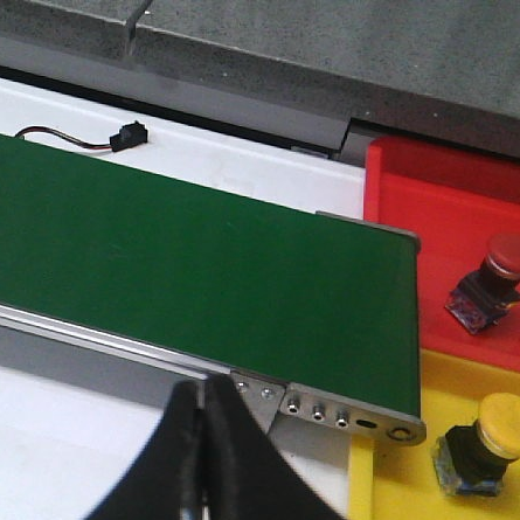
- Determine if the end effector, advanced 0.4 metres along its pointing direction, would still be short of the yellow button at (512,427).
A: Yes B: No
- B
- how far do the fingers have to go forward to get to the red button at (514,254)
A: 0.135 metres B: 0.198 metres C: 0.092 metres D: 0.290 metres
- D
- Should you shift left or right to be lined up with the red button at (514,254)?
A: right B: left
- A
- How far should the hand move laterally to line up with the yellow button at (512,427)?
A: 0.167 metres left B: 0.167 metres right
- B
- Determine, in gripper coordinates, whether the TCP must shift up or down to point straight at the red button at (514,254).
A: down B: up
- A
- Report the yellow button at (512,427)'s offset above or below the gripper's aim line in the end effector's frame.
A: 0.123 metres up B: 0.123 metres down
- B
